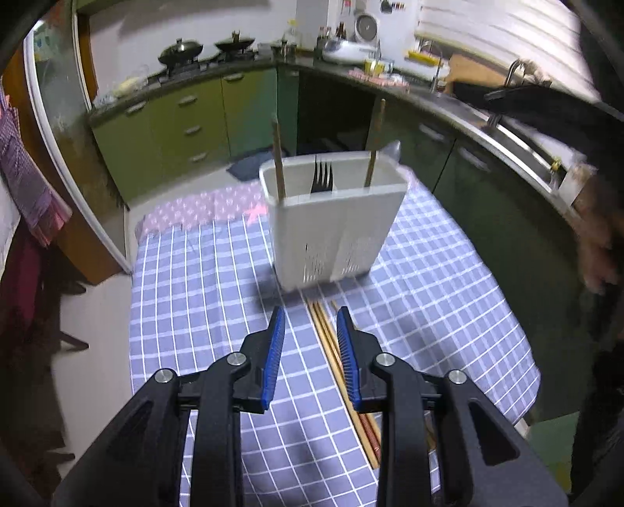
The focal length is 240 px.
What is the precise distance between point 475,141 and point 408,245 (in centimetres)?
55.3

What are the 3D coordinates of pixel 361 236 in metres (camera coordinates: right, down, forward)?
(0.058, -0.022, 0.263)

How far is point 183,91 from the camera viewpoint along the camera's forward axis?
1053 mm

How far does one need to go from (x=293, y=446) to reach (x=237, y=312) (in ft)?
0.603

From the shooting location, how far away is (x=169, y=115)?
1118 millimetres

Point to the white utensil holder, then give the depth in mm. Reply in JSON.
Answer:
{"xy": [335, 233], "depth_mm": 244}

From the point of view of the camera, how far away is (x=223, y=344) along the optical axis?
0.271 metres

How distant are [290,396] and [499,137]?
1087 millimetres

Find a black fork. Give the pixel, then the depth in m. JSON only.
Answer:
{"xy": [322, 177], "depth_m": 0.245}

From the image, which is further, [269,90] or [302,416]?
[269,90]

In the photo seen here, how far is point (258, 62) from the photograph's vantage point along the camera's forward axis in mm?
1167

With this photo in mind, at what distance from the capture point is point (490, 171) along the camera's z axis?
0.582 m

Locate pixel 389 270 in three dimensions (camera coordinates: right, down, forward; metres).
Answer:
(0.119, 0.022, 0.348)

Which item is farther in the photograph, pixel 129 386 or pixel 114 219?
pixel 114 219

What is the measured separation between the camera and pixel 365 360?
7.8 centimetres

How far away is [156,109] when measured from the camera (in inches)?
40.54

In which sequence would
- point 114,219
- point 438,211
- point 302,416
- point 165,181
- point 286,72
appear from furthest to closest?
1. point 165,181
2. point 286,72
3. point 114,219
4. point 438,211
5. point 302,416

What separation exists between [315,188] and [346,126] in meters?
1.039

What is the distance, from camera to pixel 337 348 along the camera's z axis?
0.277 m

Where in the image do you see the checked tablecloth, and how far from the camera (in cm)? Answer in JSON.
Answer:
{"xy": [202, 280], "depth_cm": 32.3}
